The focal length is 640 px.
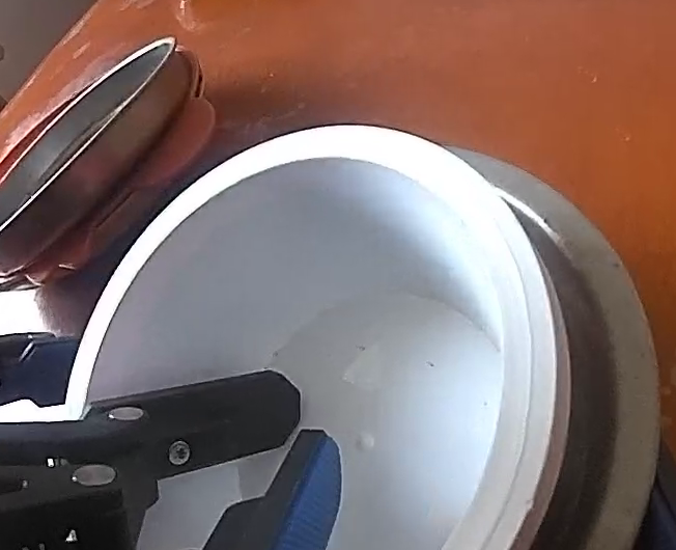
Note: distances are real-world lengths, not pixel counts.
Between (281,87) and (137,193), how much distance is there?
10.0cm

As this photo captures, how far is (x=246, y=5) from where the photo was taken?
38.9cm

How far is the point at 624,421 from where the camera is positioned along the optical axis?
94 millimetres

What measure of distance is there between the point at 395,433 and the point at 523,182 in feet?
0.209

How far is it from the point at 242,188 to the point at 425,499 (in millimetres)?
80

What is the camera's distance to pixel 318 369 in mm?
162

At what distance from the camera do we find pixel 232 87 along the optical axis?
0.323m

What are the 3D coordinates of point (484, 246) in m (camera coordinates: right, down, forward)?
(0.025, -0.005, 0.105)

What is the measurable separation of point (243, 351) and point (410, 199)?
0.217 feet

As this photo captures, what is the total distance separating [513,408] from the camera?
0.090m

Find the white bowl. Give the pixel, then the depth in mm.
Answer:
[333, 301], 165 mm

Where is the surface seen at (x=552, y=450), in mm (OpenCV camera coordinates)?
(30, 26, 85)

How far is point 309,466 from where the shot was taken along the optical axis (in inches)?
4.29

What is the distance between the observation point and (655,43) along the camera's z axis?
0.213 meters

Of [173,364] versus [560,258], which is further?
[173,364]

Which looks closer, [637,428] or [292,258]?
[637,428]

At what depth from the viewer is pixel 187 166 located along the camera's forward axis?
24.0cm

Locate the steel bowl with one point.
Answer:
[592, 487]

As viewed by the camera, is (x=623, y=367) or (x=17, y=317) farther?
(x=17, y=317)
